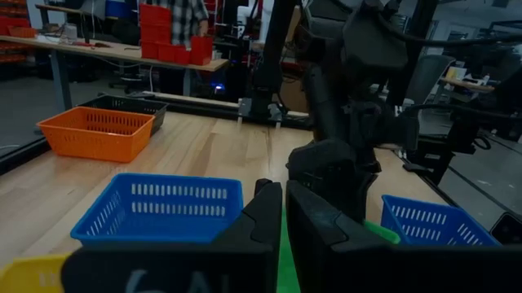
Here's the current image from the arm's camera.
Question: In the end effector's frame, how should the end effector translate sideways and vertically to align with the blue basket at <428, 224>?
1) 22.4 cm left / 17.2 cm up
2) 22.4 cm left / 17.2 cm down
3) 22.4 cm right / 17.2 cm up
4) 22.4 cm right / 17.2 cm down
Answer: 4

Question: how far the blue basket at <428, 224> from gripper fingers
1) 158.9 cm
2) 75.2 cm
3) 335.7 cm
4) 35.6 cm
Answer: 4

